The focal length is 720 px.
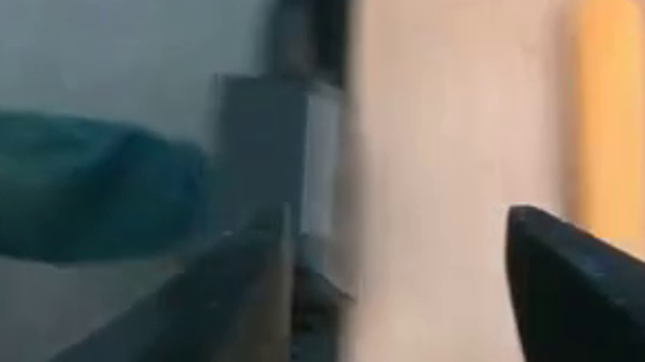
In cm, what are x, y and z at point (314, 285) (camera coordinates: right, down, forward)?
(-0.2, 2.2, 15.4)

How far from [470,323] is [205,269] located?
11.7cm

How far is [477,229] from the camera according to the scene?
192 mm

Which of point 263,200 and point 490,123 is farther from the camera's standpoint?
point 490,123

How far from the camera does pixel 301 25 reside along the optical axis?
181 millimetres

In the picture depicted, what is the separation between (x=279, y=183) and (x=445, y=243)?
6.3 centimetres

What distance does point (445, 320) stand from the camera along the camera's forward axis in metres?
0.19

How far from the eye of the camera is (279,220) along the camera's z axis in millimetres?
100

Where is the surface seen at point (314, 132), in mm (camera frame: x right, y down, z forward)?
(-2, -11, 152)

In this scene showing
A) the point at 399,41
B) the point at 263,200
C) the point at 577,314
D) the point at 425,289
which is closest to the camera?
the point at 577,314

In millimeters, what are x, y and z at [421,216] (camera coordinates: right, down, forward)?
(27, 9, 195)

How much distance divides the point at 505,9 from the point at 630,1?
36 millimetres

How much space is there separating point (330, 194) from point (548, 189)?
7.0cm

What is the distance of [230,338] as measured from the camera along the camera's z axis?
0.230 ft

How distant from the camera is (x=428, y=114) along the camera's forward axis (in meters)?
0.20

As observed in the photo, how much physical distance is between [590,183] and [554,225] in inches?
3.83

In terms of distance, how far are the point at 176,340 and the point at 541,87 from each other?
16.0 cm

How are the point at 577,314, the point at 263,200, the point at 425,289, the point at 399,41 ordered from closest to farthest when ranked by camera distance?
the point at 577,314
the point at 263,200
the point at 425,289
the point at 399,41

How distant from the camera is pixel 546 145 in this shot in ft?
0.64

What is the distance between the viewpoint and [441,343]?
0.607ft

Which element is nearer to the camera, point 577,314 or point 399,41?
point 577,314

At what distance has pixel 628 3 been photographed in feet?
0.66
